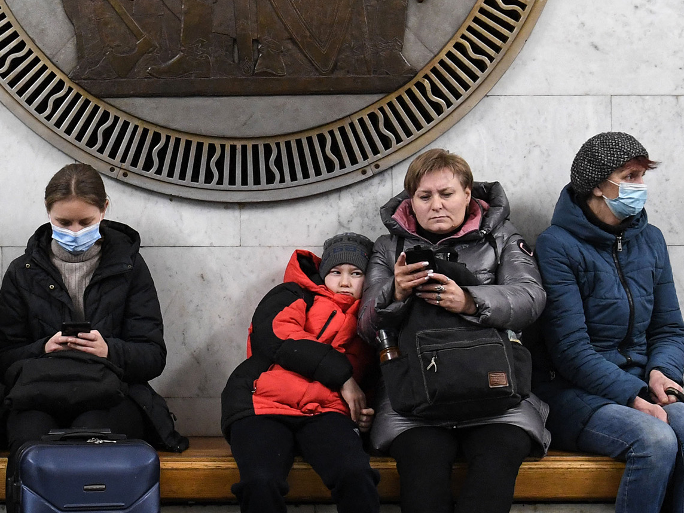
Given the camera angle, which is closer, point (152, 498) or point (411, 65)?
point (152, 498)

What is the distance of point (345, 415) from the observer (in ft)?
13.2

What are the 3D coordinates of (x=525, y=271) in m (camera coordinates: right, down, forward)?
(0.58, 0.04, 4.18)

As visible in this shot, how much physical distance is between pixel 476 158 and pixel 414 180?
567 millimetres

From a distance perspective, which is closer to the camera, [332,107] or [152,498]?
[152,498]

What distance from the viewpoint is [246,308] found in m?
4.65

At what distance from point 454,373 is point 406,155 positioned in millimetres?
1018

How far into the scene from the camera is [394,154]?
15.1 ft

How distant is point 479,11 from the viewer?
4.55m

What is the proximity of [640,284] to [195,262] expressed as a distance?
5.03 ft

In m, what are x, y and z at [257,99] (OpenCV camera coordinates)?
(-0.30, -0.56, 4.53)

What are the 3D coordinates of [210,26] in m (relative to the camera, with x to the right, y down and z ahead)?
(-0.46, -0.81, 4.46)

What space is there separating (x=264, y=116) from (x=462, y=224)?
2.78 ft

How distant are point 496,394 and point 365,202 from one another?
102 centimetres

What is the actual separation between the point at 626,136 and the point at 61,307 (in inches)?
74.9

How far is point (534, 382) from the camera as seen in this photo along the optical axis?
14.6ft

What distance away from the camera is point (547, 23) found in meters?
4.61

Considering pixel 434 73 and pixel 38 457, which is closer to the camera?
pixel 38 457

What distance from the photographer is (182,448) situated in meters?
4.18

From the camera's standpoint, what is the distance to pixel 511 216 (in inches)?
184

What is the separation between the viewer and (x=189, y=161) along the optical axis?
15.0ft
